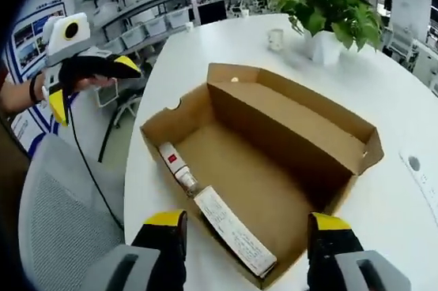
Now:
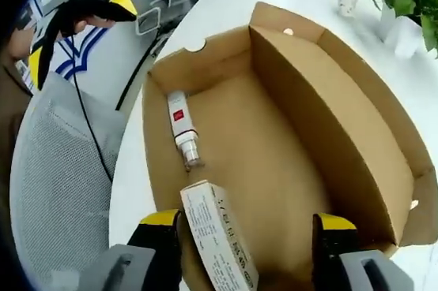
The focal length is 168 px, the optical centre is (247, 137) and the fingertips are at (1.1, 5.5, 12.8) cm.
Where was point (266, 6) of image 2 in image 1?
[215, 65]
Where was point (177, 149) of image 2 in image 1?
[178, 182]
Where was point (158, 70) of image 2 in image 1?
[149, 127]
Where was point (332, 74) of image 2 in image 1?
[276, 100]
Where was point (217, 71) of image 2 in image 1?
[191, 123]
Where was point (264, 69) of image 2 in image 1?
[225, 116]
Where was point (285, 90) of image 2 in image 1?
[243, 122]
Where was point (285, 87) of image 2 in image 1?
[243, 120]
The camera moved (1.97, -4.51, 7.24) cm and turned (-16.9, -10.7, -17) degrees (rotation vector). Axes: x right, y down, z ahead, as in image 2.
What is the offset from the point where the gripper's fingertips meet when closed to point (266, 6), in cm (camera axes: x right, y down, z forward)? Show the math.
In image 1: (215, 65)
Lens distortion: too large to triangulate
Depth by eye ~ 17.4 cm
Right of the camera ~ 2.5 cm
Down from the camera ~ -17.7 cm
Offset = (right, down, depth) - fingertips = (2.5, -17.7, 17.4) - (1.1, 5.5, 12.8) = (1.4, -23.2, 4.6) cm
Would closing now pinch that exact spot? no
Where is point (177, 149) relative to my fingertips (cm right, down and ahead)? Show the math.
In image 1: (178, 182)
Lens distortion: too large to triangulate
Depth by eye ~ 19.4 cm
Right of the camera ~ -8.6 cm
Down from the camera ~ 1.5 cm
Offset = (right, down, depth) - fingertips = (-8.6, 1.5, 19.4) - (1.1, 5.5, 12.8) = (-9.7, -4.0, 6.6) cm
Would closing now pinch that exact spot? no
